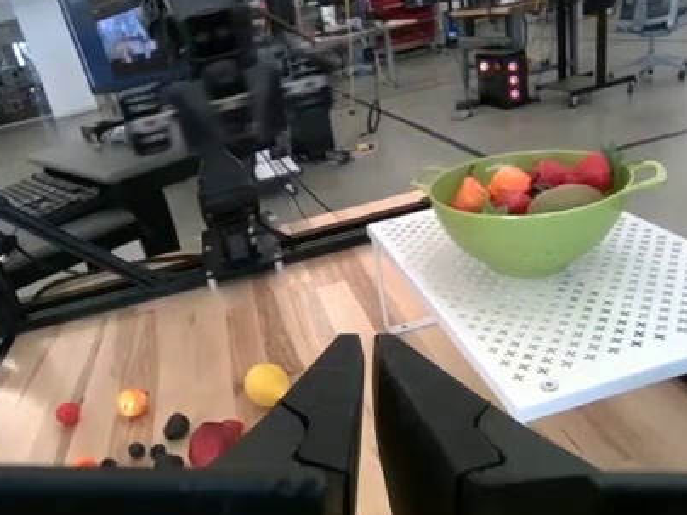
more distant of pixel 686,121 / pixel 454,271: Pixel 686,121.
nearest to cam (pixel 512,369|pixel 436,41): Pixel 512,369.
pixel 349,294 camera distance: 0.76 m.
